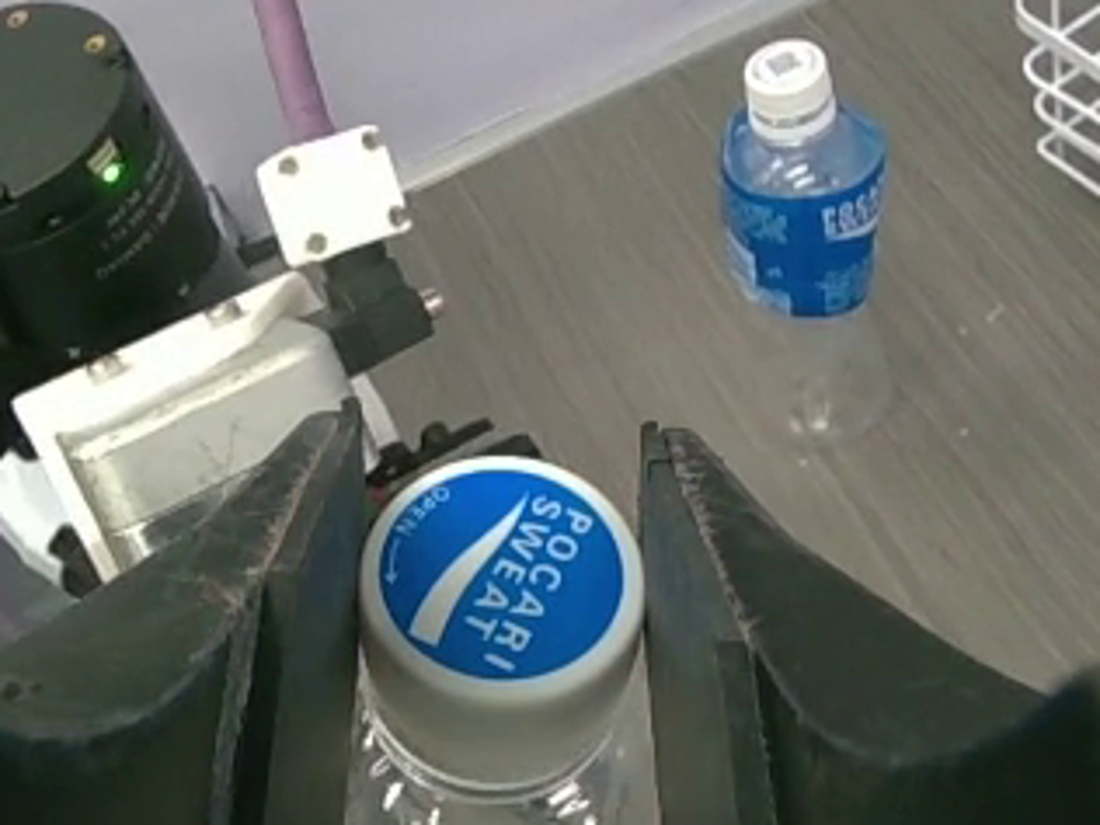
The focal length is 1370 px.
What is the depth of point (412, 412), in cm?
69.3
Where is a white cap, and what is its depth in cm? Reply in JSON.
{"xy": [503, 572], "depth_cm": 12.8}
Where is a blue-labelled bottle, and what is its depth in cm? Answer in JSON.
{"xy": [802, 154], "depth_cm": 49.3}
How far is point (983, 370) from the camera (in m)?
0.625
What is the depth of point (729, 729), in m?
0.089
